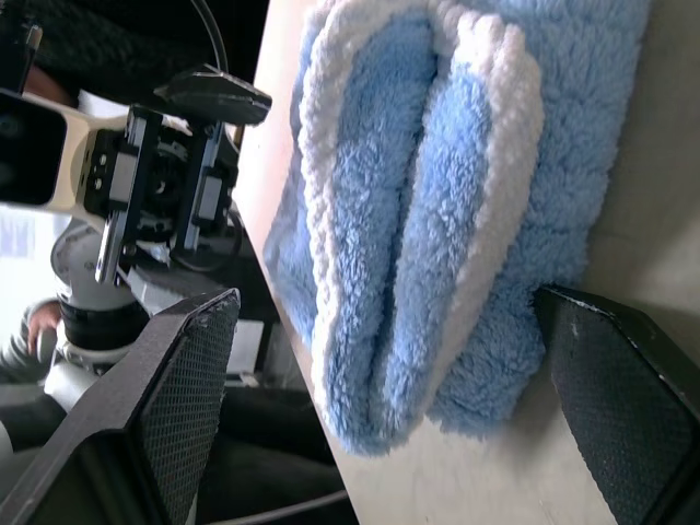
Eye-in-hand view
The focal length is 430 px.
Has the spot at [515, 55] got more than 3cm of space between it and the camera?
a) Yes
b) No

a)

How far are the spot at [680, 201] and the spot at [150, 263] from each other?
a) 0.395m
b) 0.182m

b)

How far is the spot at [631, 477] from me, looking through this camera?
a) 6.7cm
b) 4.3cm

a)

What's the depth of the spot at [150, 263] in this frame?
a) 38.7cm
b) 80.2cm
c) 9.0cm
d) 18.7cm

d)

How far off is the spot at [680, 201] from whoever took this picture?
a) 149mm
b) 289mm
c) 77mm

c)

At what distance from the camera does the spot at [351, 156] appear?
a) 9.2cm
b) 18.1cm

a)

